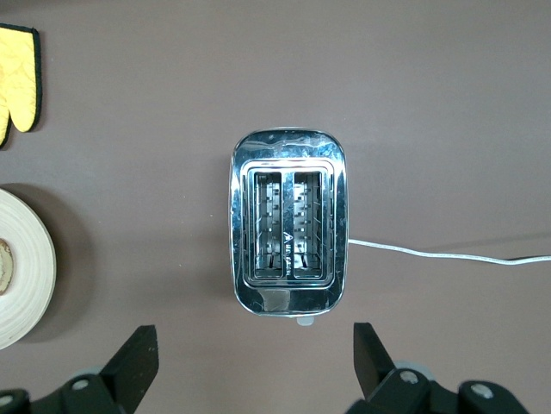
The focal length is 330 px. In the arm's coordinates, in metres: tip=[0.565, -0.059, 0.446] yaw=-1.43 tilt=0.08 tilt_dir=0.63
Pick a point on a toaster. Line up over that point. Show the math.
Toaster: pixel (287, 228)
Where the gripper would land: (275, 240)
Error right in the image ~ 0.017 m
Error up in the image ~ 0.019 m
Image right, in the arm's axes = (cos(yaw), sin(yaw)) = (cos(-1.43), sin(-1.43)) = (0.140, -0.990)
Image up, in the arm's axes = (-sin(yaw), cos(yaw)) = (0.990, 0.140)
Move = error right * image right + error up * image up = 0.017 * (0.140, -0.990) + 0.019 * (0.990, 0.140) = (0.021, -0.014) m
Goal = tip + move = (0.565, -0.059) + (0.021, -0.014) = (0.586, -0.073) m
Distance to move = sqrt(0.021**2 + (-0.014)**2) = 0.025 m
Already lined up (within 0.02 m)? 0.025 >= 0.02, so no
